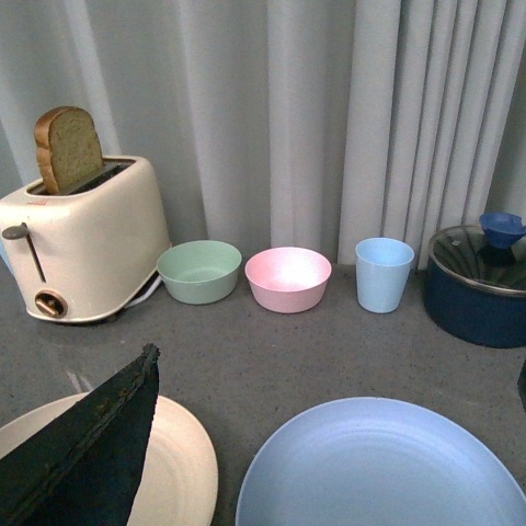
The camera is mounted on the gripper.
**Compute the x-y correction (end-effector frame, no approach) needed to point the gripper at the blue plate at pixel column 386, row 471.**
To center the blue plate at pixel column 386, row 471 on the tool axis, the gripper moves 6.7 cm right and 27.4 cm down.

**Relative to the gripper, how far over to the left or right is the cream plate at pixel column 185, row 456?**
Measured left/right from the fingertips, the cream plate at pixel column 185, row 456 sits 10.6 cm left.

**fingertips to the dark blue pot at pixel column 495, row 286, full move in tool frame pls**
Measured from the fingertips in the gripper frame, the dark blue pot at pixel column 495, row 286 lies 21.1 cm right, 19.2 cm down and 33.6 cm forward.

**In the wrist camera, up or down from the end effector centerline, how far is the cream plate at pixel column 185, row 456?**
In the gripper frame, the vertical correction needed to align with the cream plate at pixel column 185, row 456 is 25.6 cm down.

